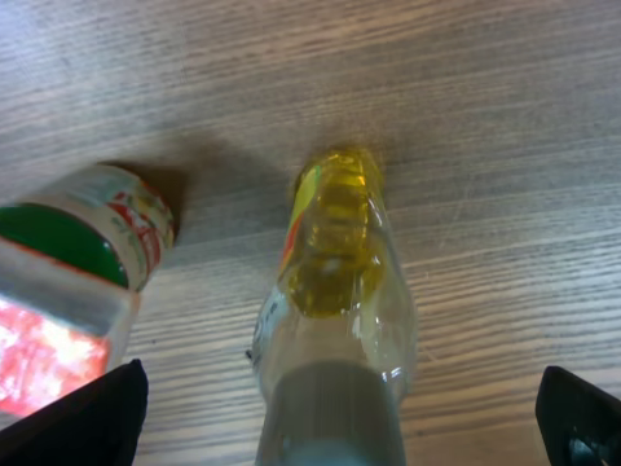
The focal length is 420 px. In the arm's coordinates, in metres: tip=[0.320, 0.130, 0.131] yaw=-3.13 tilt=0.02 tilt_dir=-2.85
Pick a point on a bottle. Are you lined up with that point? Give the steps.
Bottle: at (335, 334)
Where the gripper would land: (338, 187)
Error right in the image ≈ -0.001 m
Error up in the image ≈ 0.010 m, ignoring height (the point only appears below the landing spot because of the viewpoint)
Image right, in the arm's axes = (cos(yaw), sin(yaw)) = (cos(-3.13), sin(-3.13)) = (-1.000, -0.012)
Image up, in the arm's axes = (-sin(yaw), cos(yaw)) = (0.012, -1.000)
Move = error right × image right + error up × image up = -0.001 × (-1.000, -0.012) + 0.010 × (0.012, -1.000) = (0.001, -0.010) m
Target = tip + move = (0.320, 0.130) + (0.001, -0.010) = (0.321, 0.120) m
Length of the move = √(0.001² + (-0.010)²) = 0.010 m
Lined up (within 0.02 m)? 0.010 < 0.02, so yes
